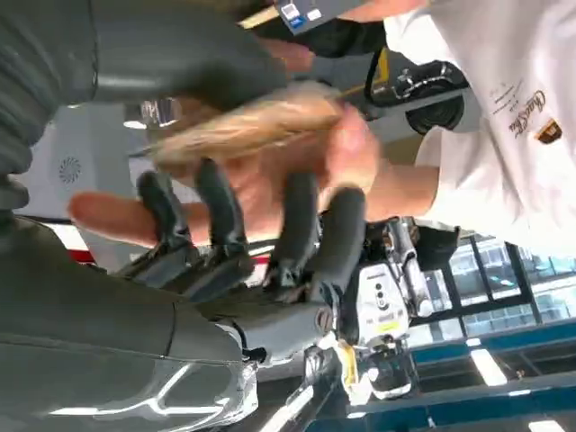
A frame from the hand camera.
Q1. How far away does point (369,276) sit from the point where this was shot (centimetres)?
A1. Depth: 187 centimeters.

Q2. How far away does point (392,145) sit from the point where this was shot (centimetres)?
A2. Depth: 283 centimeters.

Q3. How far away does point (356,82) sit from the point where this was shot (centimetres)?
A3. Depth: 237 centimeters.

Q4. How far away does point (409,272) sit from the point where this was shot (centimetres)?
A4. Depth: 204 centimeters.

Q5. How far away does point (391,312) sit from the point where this was shot (centimetres)?
A5. Depth: 185 centimeters.

